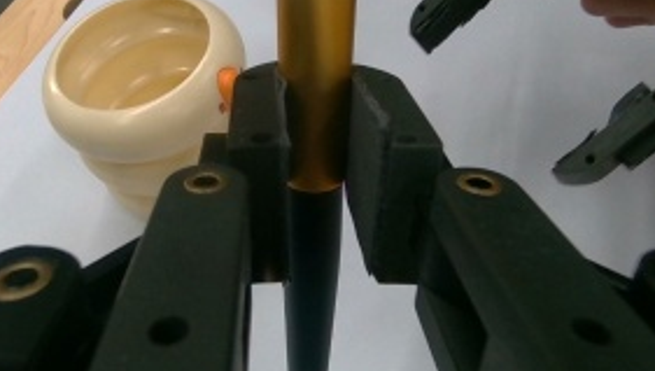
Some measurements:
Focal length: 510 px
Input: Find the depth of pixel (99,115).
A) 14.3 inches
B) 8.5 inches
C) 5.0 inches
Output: B
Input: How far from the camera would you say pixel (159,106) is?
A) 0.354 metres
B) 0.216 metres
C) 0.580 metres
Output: B
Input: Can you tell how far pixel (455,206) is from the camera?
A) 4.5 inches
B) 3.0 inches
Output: B
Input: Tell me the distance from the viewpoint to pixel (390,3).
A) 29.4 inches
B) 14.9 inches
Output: B
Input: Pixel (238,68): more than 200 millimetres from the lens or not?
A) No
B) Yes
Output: B
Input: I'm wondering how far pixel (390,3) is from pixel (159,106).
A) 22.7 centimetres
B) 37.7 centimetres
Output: A
